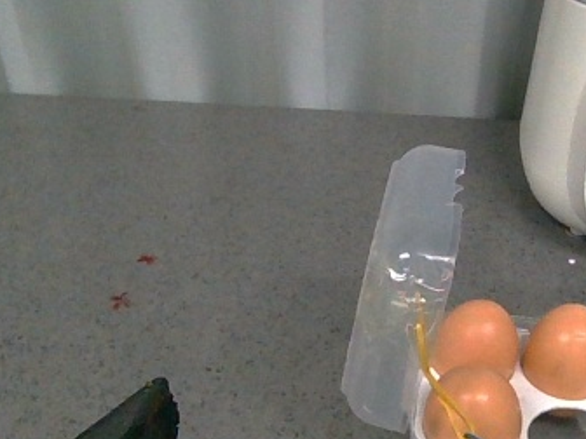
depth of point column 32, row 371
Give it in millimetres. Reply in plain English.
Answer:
Point column 32, row 371 lies at roughly 386 mm from the camera.
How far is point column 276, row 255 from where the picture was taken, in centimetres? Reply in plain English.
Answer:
Point column 276, row 255 has a depth from the camera of 48.3 cm.
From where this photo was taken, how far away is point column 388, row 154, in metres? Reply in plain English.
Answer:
From the lens, point column 388, row 154 is about 0.644 m away.
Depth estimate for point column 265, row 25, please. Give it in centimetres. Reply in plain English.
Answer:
Point column 265, row 25 has a depth from the camera of 67.9 cm.
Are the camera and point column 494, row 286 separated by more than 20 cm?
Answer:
yes
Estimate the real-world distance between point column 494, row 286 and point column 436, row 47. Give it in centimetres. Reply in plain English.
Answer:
Straight-line distance, point column 494, row 286 to point column 436, row 47: 29.8 cm.
